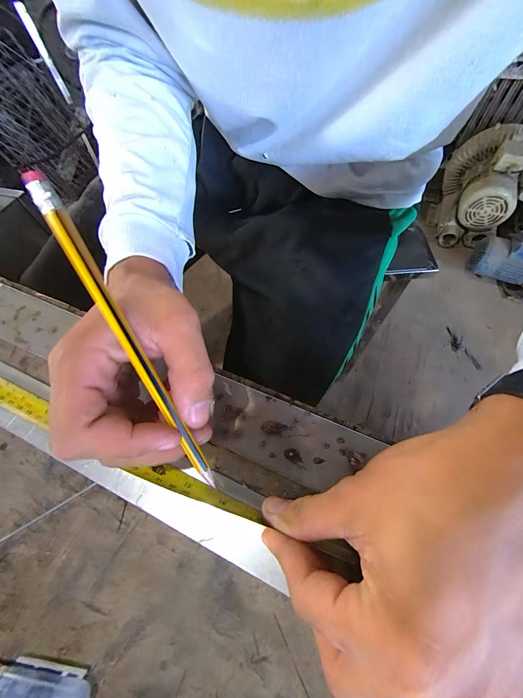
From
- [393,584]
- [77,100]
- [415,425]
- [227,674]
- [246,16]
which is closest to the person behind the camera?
[393,584]

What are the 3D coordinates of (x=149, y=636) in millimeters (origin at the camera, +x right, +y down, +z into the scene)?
(-62, 158, 151)

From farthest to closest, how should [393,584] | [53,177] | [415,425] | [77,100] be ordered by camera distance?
[53,177] → [77,100] → [415,425] → [393,584]

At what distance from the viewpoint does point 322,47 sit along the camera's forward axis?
17.9cm

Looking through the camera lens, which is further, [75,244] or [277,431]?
[277,431]

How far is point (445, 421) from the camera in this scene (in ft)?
2.97

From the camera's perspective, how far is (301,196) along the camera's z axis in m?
0.35

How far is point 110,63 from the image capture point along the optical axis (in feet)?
0.76

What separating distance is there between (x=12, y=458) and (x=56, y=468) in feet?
0.11

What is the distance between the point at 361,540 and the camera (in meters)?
0.12

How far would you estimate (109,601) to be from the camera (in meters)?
0.16

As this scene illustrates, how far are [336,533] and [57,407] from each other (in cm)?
13.9

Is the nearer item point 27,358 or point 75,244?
point 75,244

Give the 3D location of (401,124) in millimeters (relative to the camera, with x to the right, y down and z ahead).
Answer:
(106, -170, 208)

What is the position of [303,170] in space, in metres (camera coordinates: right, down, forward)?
(0.050, -0.214, 0.330)

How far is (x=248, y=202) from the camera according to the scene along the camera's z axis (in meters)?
0.38

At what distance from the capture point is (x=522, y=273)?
1032mm

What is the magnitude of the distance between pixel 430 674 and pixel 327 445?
11.1 cm

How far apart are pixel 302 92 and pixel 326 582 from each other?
1.019 ft

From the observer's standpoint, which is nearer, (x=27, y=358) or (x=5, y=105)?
(x=27, y=358)

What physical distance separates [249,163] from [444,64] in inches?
9.24

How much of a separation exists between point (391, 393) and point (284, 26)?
990 mm

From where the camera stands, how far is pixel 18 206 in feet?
1.77
